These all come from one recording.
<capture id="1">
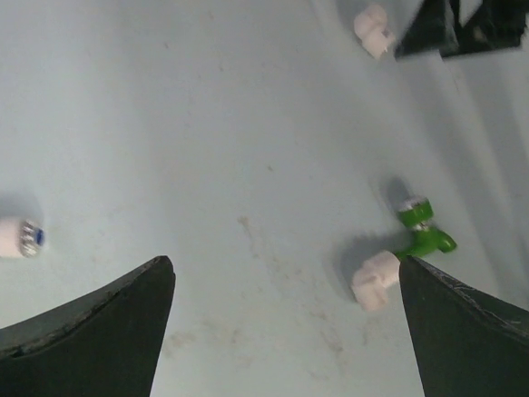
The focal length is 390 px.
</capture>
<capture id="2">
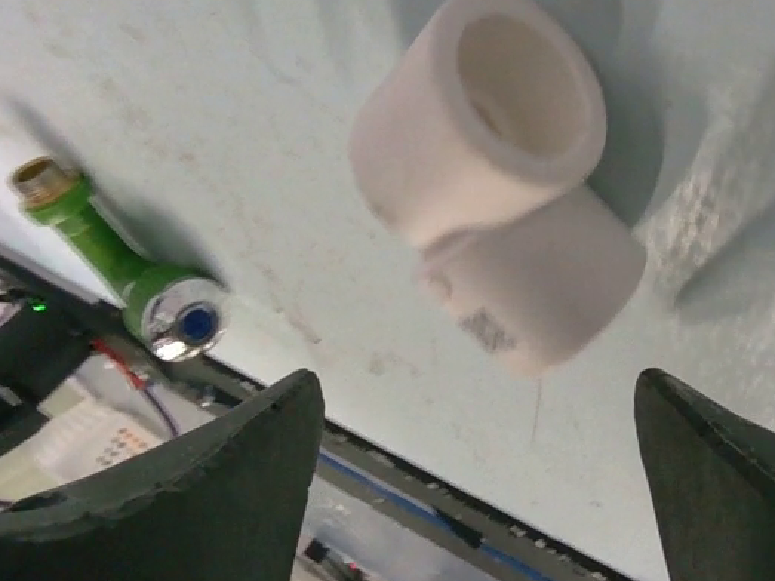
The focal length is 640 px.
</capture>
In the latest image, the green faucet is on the left.
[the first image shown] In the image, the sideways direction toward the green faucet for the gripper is right.
